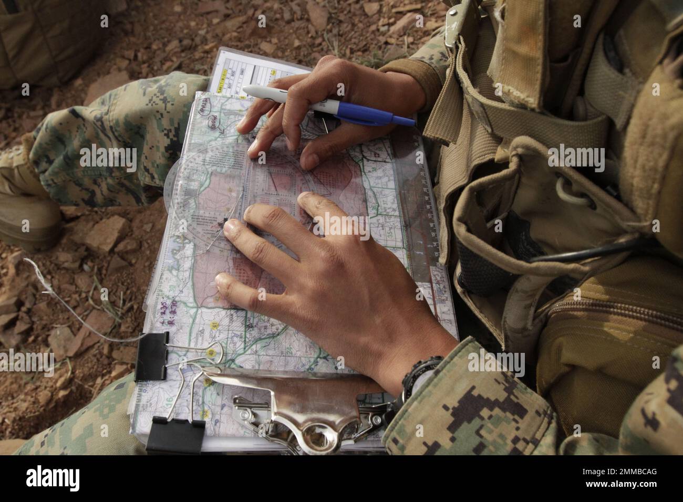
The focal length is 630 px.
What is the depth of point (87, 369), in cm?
80.4
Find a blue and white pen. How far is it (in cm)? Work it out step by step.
Location: (334, 108)
Edges: (241, 88), (414, 125)
Apparent size = √((414 − 241)² + (125 − 88)²) = 177 px
True size ≈ 15.8 cm
Depth = focal length × true size ÷ apparent size = 630 × 15.8 ÷ 177 = 56.2 cm
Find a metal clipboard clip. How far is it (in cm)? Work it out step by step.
Location: (305, 408)
Edges: (204, 374), (382, 420)
Apparent size = √((382 − 204)² + (420 − 374)²) = 184 px
True size ≈ 13.3 cm
Depth = focal length × true size ÷ apparent size = 630 × 13.3 ÷ 184 = 45.5 cm
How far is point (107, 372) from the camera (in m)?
0.80
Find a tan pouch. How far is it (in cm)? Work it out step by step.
Location: (528, 233)
Edges: (487, 324), (567, 168)
Apparent size = √((567 − 487)² + (324 − 168)²) = 175 px
True size ≈ 12.8 cm
Depth = focal length × true size ÷ apparent size = 630 × 12.8 ÷ 175 = 46.1 cm
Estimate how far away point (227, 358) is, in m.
0.48
